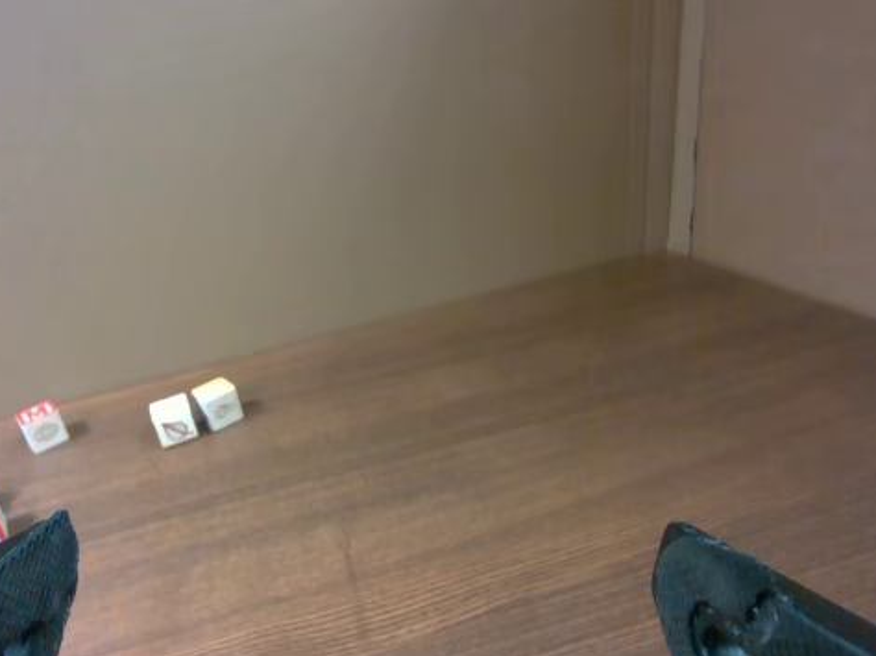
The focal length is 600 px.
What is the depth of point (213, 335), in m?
0.624
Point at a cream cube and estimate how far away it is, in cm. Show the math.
Location: (217, 398)
Endpoints: (209, 381), (230, 424)
Span in the image = sqrt((230 - 209)**2 + (424 - 381)**2) = 48 px
Actual span ~ 4.1 cm
Distance = focal length * actual span / span in the image = 600 * 4.1 / 48 = 51.2 cm
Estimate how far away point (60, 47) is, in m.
0.493
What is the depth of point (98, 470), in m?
0.478
